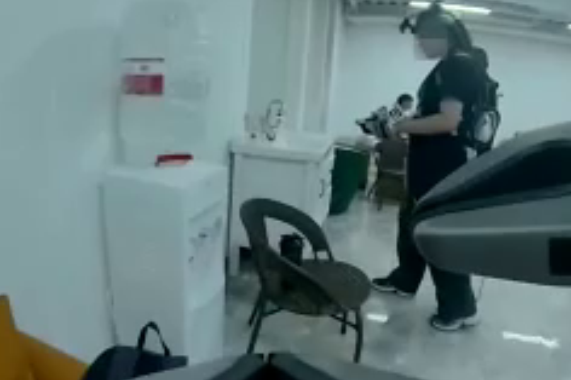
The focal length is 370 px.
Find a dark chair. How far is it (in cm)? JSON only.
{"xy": [301, 272], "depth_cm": 109.7}
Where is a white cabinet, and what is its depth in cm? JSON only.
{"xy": [163, 238], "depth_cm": 99.5}
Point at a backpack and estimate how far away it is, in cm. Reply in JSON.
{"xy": [131, 361], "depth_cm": 57.7}
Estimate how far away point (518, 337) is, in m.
1.654
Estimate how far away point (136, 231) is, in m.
1.019
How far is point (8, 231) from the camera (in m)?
0.779
